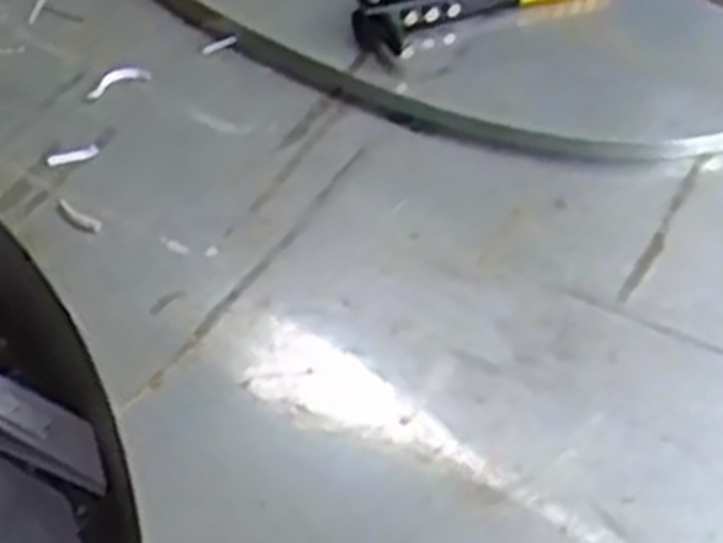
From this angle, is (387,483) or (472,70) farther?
(472,70)

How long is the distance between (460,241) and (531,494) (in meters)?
0.217

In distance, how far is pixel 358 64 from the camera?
110.9 centimetres

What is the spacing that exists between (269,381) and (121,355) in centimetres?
10.0

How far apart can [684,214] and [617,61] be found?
0.271 metres

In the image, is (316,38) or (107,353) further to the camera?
(316,38)

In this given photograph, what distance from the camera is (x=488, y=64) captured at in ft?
3.923

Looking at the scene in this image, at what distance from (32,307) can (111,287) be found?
0.176 metres

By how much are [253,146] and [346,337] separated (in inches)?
8.65

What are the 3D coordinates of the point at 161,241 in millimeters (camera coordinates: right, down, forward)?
(-148, -22, 975)

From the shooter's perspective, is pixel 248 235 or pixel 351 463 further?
pixel 248 235

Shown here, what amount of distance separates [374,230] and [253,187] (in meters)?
0.113

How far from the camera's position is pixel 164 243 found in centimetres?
97.3

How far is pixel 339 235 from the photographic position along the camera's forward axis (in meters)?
0.939

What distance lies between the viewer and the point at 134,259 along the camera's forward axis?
3.118ft

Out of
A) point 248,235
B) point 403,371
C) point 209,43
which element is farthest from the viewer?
point 209,43

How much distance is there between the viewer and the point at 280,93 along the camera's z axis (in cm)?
108.6

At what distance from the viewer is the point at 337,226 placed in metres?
0.941

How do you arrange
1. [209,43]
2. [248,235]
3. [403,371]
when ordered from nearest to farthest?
[403,371]
[248,235]
[209,43]

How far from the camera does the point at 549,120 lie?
125.4 cm

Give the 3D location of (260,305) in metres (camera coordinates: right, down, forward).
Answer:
(-0.069, 0.023, 0.912)

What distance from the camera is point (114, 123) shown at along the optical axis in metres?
1.038

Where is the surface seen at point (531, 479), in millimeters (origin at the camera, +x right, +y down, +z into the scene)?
(104, 128, 824)
